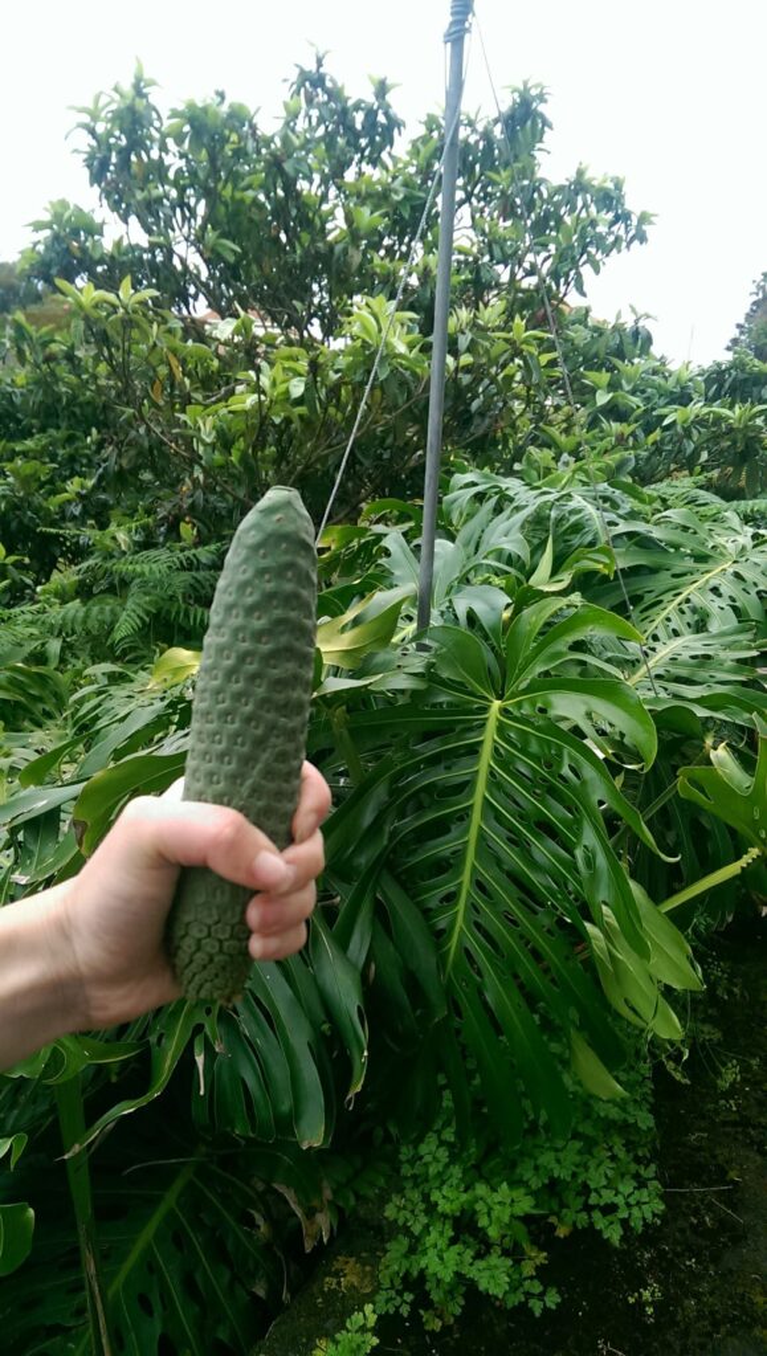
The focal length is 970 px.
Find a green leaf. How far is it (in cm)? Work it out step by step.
Position in the image: (506, 856)
Edges: (453, 628), (559, 1124)
Apparent size = √((559 − 453)² + (1124 − 628)²) = 507 px
Actual size ≈ 55.0 cm
Distance from the camera = focal length × actual size / apparent size = 970 × 55.0 / 507 = 105.2 cm
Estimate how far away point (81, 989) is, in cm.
65.2
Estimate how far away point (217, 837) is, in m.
0.50
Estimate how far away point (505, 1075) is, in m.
1.02
